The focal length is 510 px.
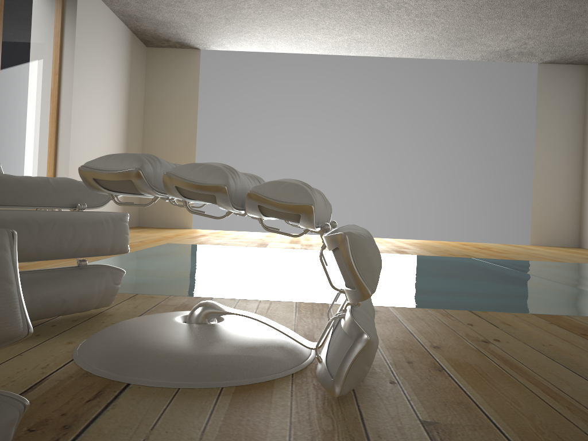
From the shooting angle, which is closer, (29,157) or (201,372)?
(201,372)

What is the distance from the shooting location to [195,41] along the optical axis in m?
6.58

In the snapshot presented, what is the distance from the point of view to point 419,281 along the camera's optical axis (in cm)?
257

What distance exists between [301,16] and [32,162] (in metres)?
3.13

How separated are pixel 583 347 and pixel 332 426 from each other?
0.92 m

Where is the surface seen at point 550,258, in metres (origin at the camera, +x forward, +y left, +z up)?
(4.57, -2.31, -0.48)

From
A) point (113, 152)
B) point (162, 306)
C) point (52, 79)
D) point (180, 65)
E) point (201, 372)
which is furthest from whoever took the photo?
point (180, 65)

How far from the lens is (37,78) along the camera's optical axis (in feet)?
14.7

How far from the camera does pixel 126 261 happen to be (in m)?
2.84

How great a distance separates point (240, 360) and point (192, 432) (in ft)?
0.85

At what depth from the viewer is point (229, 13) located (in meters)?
5.59

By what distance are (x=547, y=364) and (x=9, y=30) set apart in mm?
4384

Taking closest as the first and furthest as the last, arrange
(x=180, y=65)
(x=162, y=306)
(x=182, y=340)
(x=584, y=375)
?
1. (x=182, y=340)
2. (x=584, y=375)
3. (x=162, y=306)
4. (x=180, y=65)

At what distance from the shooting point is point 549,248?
20.7 feet

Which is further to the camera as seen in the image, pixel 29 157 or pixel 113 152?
pixel 113 152

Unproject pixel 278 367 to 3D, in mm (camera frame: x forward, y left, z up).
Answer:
(1031, 31, -329)

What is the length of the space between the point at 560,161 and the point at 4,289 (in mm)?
7439

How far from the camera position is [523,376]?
1093 millimetres

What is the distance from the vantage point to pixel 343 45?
6.49 metres

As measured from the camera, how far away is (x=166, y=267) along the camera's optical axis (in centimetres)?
266

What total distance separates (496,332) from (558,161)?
20.2ft

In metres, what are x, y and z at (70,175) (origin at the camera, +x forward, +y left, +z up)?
(4.86, 2.14, 0.28)

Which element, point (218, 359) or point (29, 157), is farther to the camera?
point (29, 157)
